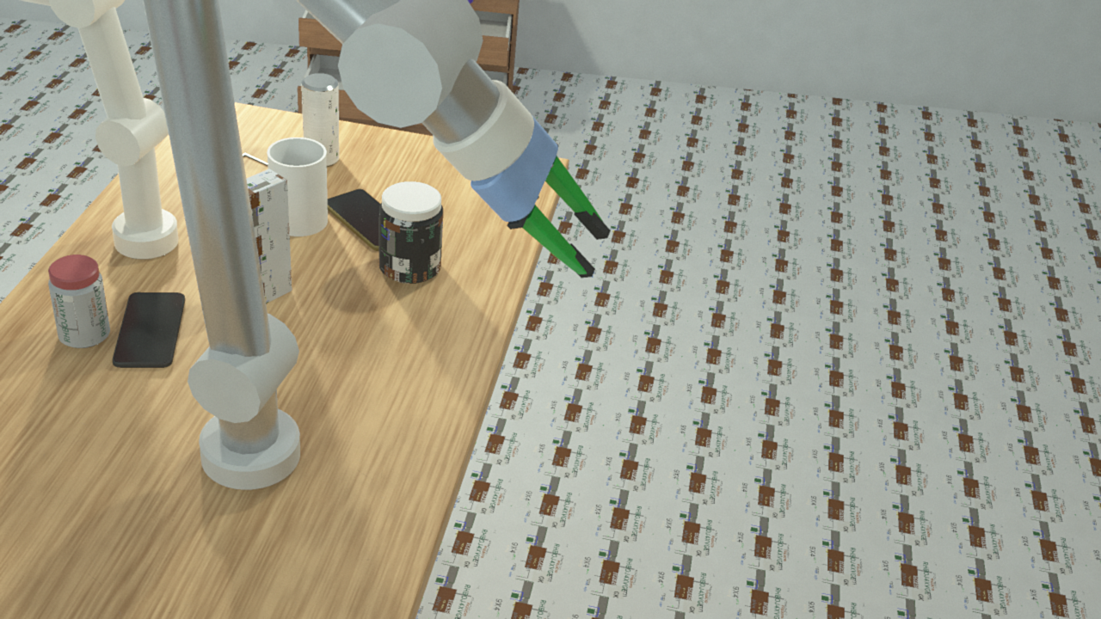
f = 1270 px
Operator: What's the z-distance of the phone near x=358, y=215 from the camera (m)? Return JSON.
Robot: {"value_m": 1.81}
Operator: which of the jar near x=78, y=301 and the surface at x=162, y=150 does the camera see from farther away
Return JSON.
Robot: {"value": "surface at x=162, y=150"}
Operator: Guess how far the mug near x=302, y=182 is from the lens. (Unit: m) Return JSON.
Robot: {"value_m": 1.72}
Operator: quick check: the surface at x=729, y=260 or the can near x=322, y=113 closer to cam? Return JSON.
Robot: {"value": "can near x=322, y=113"}
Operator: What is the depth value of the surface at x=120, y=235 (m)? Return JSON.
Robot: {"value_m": 1.68}
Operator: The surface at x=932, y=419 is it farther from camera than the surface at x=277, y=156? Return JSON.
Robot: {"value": true}
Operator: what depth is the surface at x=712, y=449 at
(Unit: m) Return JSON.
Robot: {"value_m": 2.86}
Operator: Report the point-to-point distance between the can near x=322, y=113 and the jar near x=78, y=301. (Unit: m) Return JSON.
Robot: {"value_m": 0.51}
